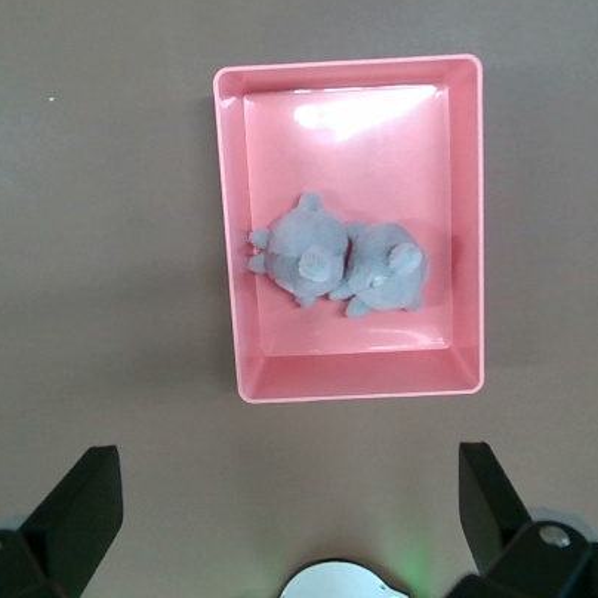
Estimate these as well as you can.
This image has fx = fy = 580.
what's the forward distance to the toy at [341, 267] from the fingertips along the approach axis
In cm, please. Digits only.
42.0
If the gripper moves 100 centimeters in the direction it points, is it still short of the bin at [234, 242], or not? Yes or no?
no
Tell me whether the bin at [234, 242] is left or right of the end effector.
left
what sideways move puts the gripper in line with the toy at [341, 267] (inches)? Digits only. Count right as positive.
1.1
